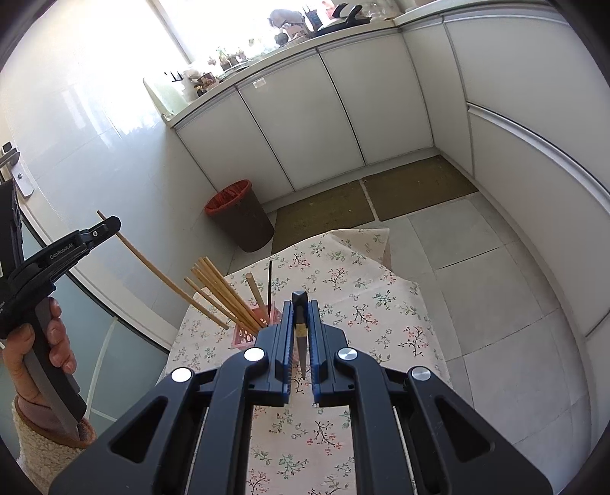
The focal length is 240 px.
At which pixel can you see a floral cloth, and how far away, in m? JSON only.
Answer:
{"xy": [362, 305], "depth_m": 0.416}

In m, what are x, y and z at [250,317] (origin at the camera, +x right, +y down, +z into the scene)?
(-0.085, 0.112, 0.383)

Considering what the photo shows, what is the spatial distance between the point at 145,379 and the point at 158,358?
0.266 ft

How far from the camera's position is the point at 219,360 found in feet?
1.511

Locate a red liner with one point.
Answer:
(230, 195)

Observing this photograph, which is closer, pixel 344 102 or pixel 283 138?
pixel 344 102

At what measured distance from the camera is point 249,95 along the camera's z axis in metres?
0.880

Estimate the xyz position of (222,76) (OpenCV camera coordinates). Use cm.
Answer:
(-52.3, -116.4, 117.2)

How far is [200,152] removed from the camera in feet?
3.537

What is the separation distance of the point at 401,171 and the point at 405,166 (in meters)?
0.049

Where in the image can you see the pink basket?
(248, 335)

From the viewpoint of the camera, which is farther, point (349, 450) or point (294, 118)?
point (294, 118)

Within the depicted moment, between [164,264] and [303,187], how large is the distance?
801 mm

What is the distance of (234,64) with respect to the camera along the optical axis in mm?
1172

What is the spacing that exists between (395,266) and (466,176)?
0.602 metres

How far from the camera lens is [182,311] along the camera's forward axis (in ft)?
2.638

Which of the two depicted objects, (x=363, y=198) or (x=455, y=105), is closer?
(x=455, y=105)

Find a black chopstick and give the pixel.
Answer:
(300, 335)

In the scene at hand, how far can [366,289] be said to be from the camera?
1.447 feet

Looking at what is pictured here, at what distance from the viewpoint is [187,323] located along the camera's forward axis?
0.601 meters

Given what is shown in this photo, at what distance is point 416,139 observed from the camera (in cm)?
99.6
